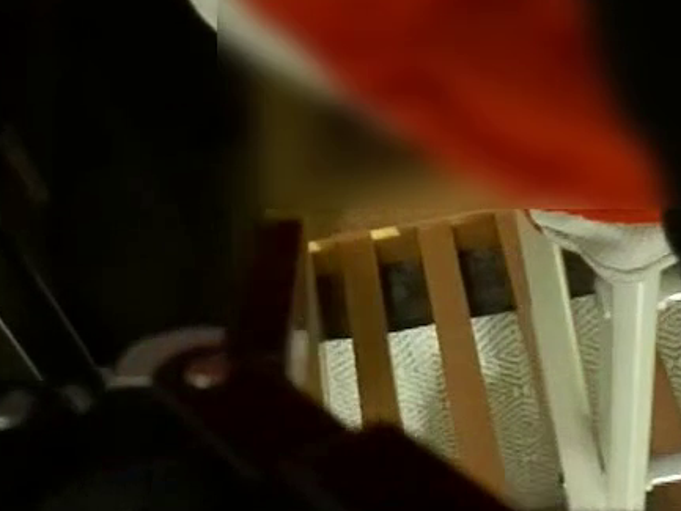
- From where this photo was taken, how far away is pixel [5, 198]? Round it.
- Its depth is about 65 cm.
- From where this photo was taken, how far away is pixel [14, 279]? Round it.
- Its depth is about 65 cm.
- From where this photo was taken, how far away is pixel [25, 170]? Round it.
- Its depth is about 70 cm.
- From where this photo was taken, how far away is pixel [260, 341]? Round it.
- Its depth is about 13 cm.
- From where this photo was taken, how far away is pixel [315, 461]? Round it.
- Its depth is about 10 cm.
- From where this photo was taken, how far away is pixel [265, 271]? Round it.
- Its depth is about 14 cm.
